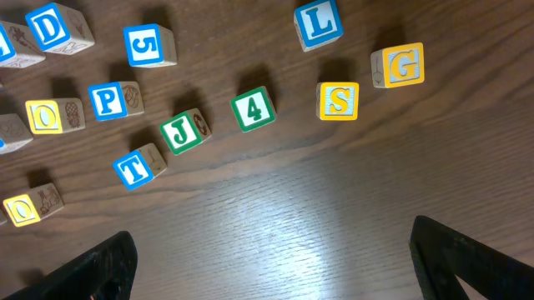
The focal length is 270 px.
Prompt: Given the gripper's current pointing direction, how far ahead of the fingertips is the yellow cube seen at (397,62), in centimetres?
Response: 14.3cm

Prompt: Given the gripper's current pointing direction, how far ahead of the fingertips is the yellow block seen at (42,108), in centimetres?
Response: 15.6cm

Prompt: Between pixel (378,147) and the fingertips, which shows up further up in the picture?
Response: pixel (378,147)

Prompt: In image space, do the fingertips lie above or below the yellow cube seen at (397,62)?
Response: below

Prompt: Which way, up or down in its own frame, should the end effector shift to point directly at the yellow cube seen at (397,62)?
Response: up

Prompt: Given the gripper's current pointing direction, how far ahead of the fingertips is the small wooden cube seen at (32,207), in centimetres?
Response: 13.9cm

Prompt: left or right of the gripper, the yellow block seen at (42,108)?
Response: left

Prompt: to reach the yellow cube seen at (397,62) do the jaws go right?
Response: yes

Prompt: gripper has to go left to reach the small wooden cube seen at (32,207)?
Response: yes

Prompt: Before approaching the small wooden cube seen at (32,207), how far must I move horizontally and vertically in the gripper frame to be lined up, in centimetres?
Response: 22.6cm to the left, 8.8cm down

